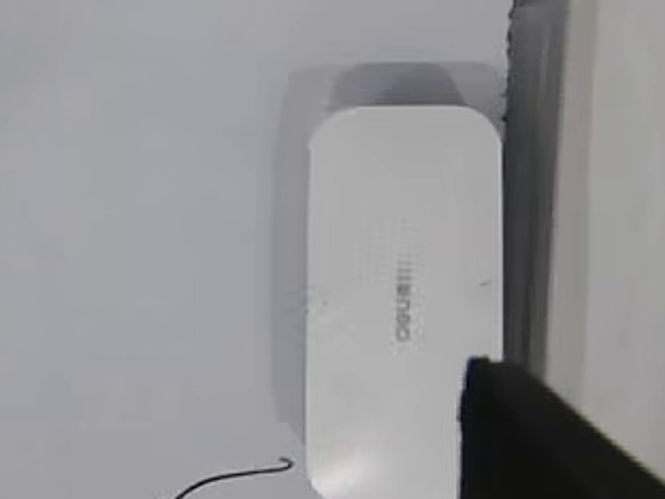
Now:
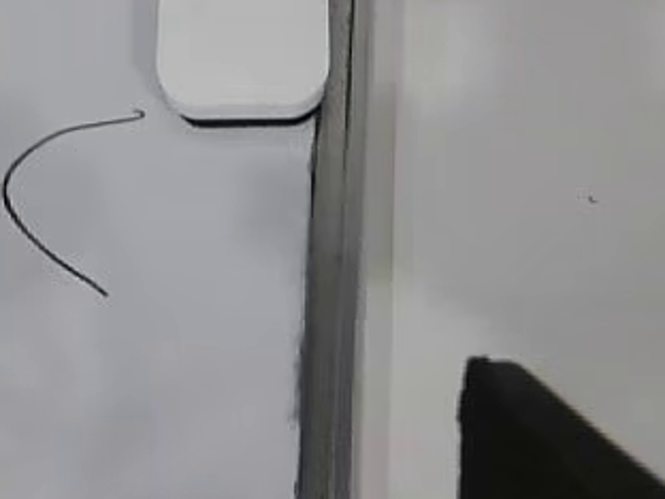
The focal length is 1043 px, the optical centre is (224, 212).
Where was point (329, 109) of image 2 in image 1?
hidden
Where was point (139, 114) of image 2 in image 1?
[287, 463]
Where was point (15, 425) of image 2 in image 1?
out of view
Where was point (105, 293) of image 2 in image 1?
out of view
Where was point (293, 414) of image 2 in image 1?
out of view
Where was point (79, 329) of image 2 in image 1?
out of view
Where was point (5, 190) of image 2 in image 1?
out of view
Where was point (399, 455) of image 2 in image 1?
out of view
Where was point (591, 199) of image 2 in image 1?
out of view
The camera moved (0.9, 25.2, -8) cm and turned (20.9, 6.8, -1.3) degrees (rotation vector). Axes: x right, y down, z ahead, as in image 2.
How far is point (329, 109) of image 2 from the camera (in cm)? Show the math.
In image 1: hidden, so can't triangulate
Depth ≈ 38.7 cm
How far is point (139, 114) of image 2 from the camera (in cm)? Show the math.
In image 1: (287, 463)
Lens distortion: small
Without the rotation = (287, 463) rotated by (-20.9, -6.8, 1.3) degrees = (150, 928)
Parallax in y = 928 - 114 = 814 px
Pixels from centre = 928 - 212 = 716 px
Depth = (focal length * move down - pixels from centre * move ahead) / parallax = (1043 * 25.2 - 716 * (-8)) / 814 = (26283.6 - (-5728)) / 814 = 32011.6 / 814 = 39.3 cm
